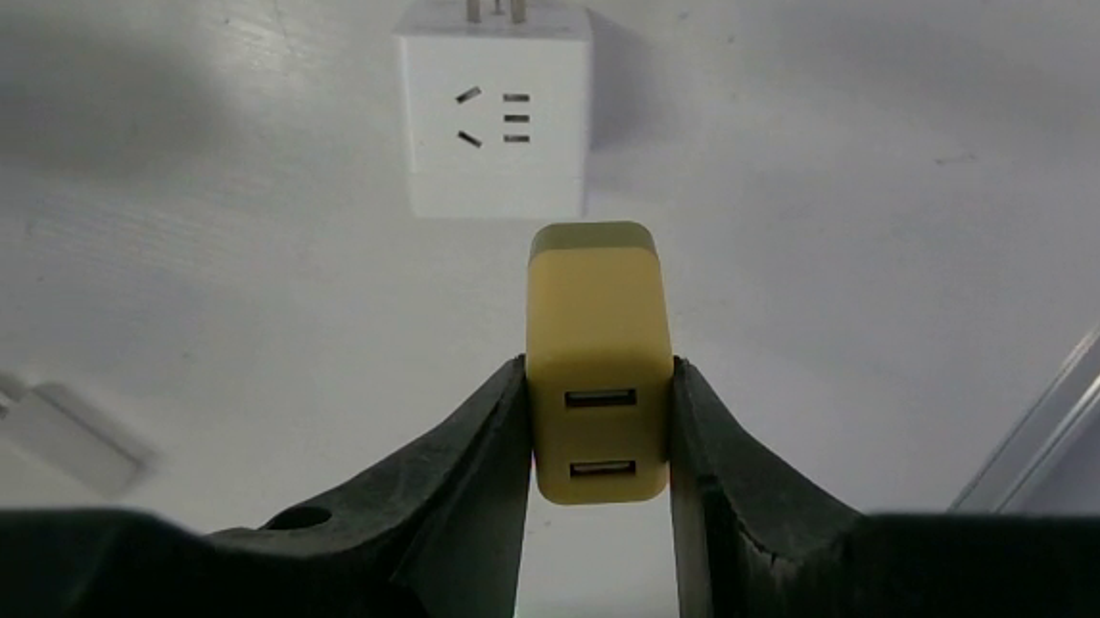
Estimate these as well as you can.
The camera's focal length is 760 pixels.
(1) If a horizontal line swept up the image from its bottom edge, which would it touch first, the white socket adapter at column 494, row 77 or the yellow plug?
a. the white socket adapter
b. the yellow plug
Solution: b
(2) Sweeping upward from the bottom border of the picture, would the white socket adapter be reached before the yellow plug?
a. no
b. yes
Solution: a
